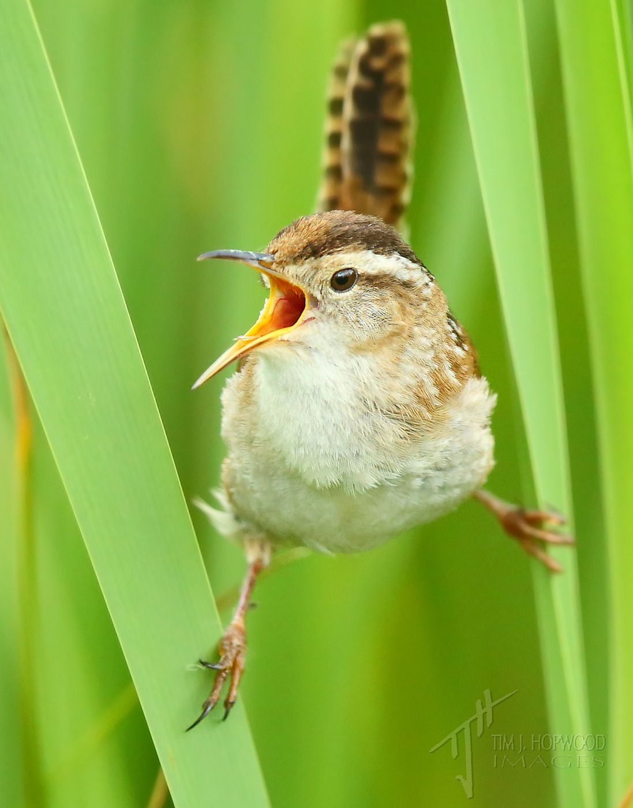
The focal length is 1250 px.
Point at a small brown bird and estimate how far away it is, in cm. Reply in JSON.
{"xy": [349, 366], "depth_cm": 17.2}
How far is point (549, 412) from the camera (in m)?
0.158
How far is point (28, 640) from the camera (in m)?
0.167
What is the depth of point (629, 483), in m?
0.165
